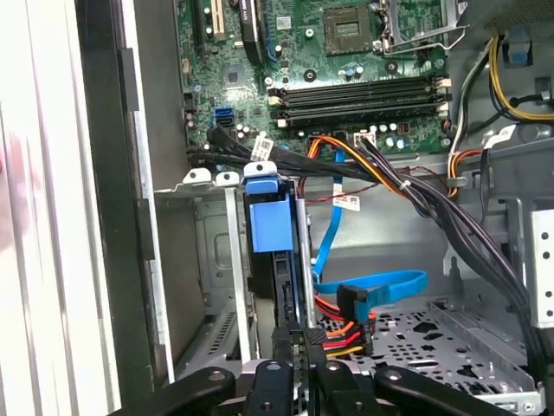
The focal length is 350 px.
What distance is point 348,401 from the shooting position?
8.7 cm

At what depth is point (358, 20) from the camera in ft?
1.037

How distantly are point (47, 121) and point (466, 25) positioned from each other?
409 millimetres

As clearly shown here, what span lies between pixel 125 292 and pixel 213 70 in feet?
0.761

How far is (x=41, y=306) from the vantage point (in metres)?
0.362

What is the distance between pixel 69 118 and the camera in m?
0.352

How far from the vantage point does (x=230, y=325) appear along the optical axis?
0.964 feet

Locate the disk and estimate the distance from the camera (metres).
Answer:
[274,260], 0.190 metres

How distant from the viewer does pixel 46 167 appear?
35.6 cm

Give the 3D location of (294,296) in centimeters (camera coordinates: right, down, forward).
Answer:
(1.1, 4.8, 19.3)

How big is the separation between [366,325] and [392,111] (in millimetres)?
196

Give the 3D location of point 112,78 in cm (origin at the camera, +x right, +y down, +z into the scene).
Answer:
(-8.1, -6.6, 16.9)

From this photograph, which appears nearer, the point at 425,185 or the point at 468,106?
the point at 425,185

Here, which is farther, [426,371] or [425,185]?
[425,185]

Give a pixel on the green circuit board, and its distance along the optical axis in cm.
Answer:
[346,68], 31.9 cm

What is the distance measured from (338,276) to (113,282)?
228 millimetres

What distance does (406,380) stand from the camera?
100mm

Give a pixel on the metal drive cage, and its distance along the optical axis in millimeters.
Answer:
(209, 260), 343 millimeters

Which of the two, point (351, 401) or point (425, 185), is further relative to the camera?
point (425, 185)

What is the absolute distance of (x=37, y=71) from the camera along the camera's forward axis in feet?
1.156
